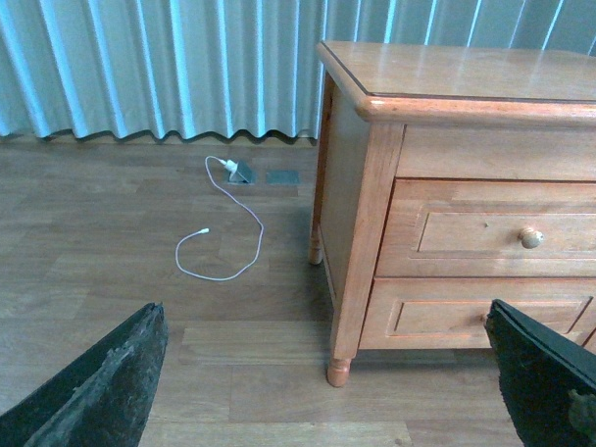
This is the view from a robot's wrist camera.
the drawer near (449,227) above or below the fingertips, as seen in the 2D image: above
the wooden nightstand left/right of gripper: right
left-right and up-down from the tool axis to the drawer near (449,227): right 20.5 cm, then down 16.4 cm
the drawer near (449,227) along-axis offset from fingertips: 36.0 cm
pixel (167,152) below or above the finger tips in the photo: above
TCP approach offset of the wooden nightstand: 35.6 cm
